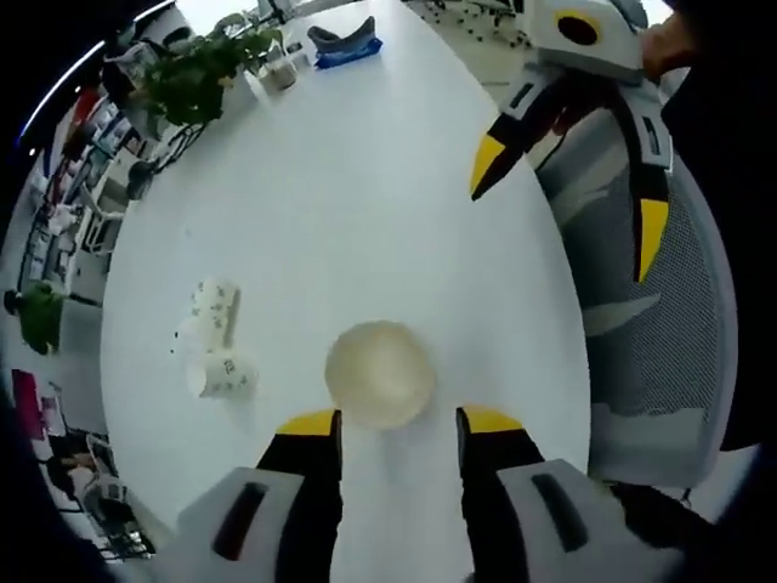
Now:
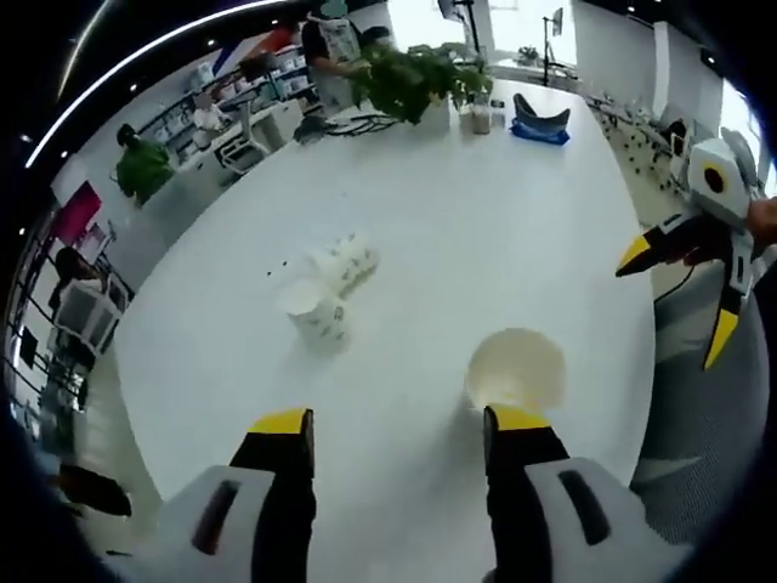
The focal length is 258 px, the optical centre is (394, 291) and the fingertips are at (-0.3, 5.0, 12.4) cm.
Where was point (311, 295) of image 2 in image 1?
[197, 370]
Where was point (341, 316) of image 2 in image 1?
[233, 367]
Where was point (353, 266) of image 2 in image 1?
[218, 311]
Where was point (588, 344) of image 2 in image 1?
[479, 263]
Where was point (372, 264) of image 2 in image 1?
[232, 296]
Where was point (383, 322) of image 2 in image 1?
[270, 345]
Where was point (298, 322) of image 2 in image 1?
[205, 397]
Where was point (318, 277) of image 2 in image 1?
[195, 348]
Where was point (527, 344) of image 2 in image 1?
[379, 333]
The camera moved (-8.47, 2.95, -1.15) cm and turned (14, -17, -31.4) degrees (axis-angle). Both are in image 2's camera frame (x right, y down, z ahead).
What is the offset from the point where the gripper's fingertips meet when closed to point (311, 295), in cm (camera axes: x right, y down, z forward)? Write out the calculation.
Same point in image 1: (197, 370)
Lens distortion: too large to triangulate
Depth: about 25.7 cm
Right of the camera: about -8.6 cm
Down from the camera: about 0.4 cm
Offset = (right, down, depth) - fingertips = (-8.6, 0.4, 25.7) - (-0.3, 5.0, 12.4) = (-8.3, -4.6, 13.3) cm
Between the fingers? no
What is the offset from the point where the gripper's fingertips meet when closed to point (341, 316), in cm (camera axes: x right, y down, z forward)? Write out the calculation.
Same point in image 1: (233, 367)
Lens distortion: too large to triangulate
Depth: about 28.8 cm
Right of the camera = (x - centre x) * depth / focal length = (341 - 394) * 28.8 / 258 = -5.9 cm
Down from the camera = (y - centre y) * depth / focal length = (316 - 291) * 28.8 / 258 = 2.8 cm
Offset = (right, down, depth) - fingertips = (-5.9, 2.8, 28.8) - (-0.3, 5.0, 12.4) = (-5.6, -2.2, 16.4) cm
Between the fingers? no
